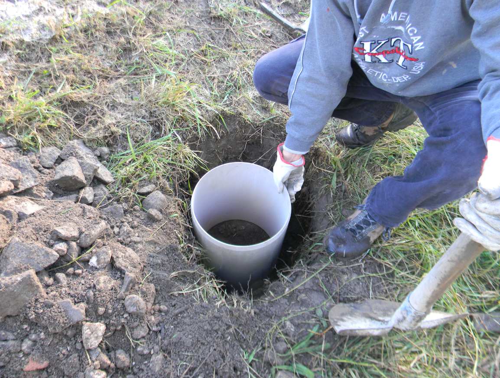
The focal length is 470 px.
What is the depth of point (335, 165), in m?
1.733
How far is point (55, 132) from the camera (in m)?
1.618
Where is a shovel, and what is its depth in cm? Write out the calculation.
Location: (412, 304)
Endpoints: (339, 334), (484, 248)
Apparent size = √((484 - 339)² + (334 - 248)²) = 169 px
Actual size ≈ 45.9 cm
Depth = focal length × actual size / apparent size = 470 × 45.9 / 169 = 127.7 cm
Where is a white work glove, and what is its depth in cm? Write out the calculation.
Location: (288, 174)
Endpoints: (281, 143), (294, 201)
Apparent size = √((294 - 281)² + (201 - 143)²) = 59 px
Actual size ≈ 19.8 cm
Depth = focal length × actual size / apparent size = 470 × 19.8 / 59 = 157.7 cm
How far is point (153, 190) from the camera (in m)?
1.586
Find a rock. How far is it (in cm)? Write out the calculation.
Location: (25, 174)
Endpoints: (21, 157), (29, 187)
Apparent size = √((29 - 21)² + (187 - 157)²) = 31 px
Actual size ≈ 9.8 cm
Depth = focal length × actual size / apparent size = 470 × 9.8 / 31 = 148.6 cm
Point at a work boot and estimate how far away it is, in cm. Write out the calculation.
Location: (375, 132)
Endpoints: (339, 142), (416, 114)
Apparent size = √((416 - 339)² + (142 - 114)²) = 82 px
Actual size ≈ 29.8 cm
Depth = focal length × actual size / apparent size = 470 × 29.8 / 82 = 170.8 cm
